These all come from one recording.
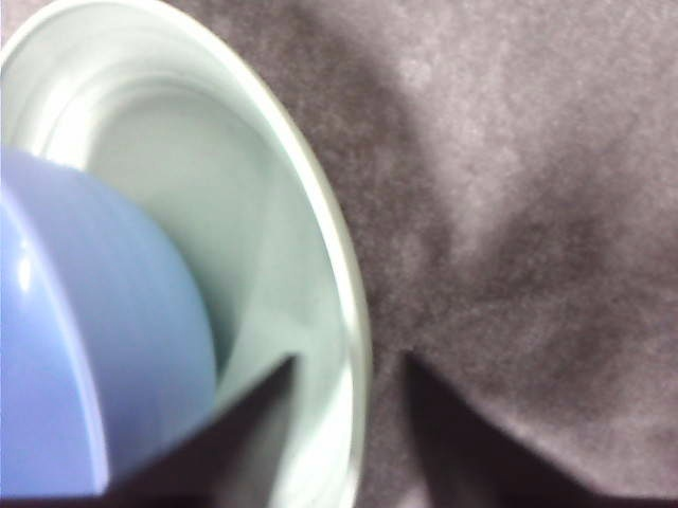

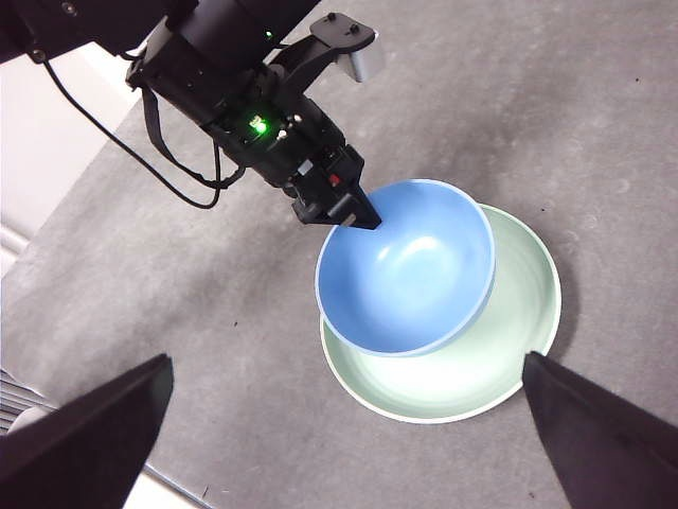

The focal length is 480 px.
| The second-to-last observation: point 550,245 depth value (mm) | 100 |
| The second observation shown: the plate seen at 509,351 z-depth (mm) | 365 |
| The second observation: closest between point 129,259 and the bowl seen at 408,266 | bowl seen at 408,266 |
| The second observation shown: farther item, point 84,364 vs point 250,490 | point 84,364 |
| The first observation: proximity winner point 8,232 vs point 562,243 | point 562,243 |
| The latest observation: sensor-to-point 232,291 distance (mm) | 524 |
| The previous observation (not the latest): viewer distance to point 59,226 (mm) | 97 |
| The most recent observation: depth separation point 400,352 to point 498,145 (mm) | 142 |
